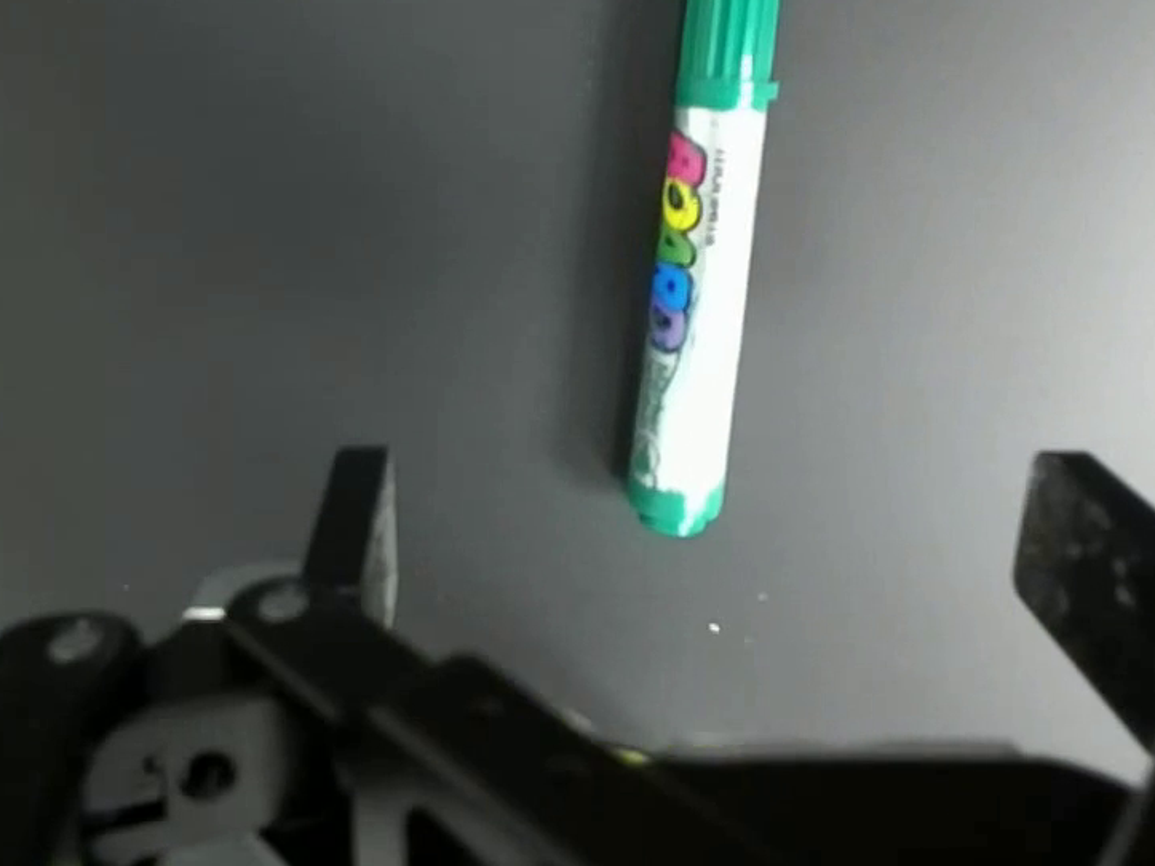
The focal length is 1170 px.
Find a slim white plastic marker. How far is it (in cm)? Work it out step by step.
Pixel: (705, 238)
Endpoints: (660, 220), (753, 232)
Apparent size = √((753 − 660)² + (232 − 220)²) = 94 px
Real size ≈ 1.8 cm
Depth = focal length × real size ÷ apparent size = 1170 × 1.8 ÷ 94 = 22.4 cm
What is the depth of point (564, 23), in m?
0.225
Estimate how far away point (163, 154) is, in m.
0.235
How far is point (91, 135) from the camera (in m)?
0.234
